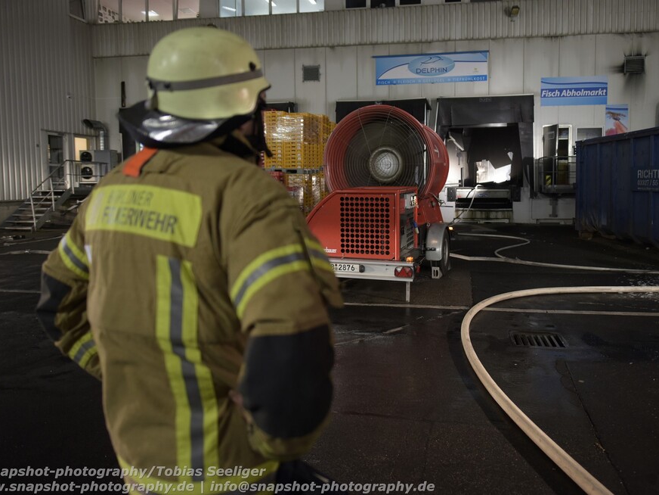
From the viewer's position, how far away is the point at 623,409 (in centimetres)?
413

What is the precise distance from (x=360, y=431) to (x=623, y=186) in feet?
38.8

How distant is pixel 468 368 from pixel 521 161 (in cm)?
1644

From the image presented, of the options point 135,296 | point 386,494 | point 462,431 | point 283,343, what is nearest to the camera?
point 283,343

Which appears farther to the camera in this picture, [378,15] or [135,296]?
[378,15]

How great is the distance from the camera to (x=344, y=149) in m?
8.83

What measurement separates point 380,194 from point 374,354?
2.43 m

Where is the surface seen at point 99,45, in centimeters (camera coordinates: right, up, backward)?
(-885, 775, -2261)

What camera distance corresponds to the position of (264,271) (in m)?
1.25

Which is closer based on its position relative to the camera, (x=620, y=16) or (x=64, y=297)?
(x=64, y=297)

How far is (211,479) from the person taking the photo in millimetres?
1461

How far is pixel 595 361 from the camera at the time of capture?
5.21 metres

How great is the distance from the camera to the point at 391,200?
7266 millimetres

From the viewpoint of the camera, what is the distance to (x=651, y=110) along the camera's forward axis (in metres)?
19.2

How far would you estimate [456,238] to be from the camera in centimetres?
1580

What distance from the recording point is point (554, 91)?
64.3 ft

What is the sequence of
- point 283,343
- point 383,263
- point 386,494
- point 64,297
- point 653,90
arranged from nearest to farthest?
point 283,343 < point 64,297 < point 386,494 < point 383,263 < point 653,90

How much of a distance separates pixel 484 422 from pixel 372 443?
32.5 inches

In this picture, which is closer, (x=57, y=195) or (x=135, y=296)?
(x=135, y=296)

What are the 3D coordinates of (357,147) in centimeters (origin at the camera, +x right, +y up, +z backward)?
(42, 151, -883)

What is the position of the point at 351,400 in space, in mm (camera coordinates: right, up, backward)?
(168, -1152, -4405)

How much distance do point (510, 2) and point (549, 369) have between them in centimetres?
1796

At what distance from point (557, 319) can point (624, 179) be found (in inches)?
319
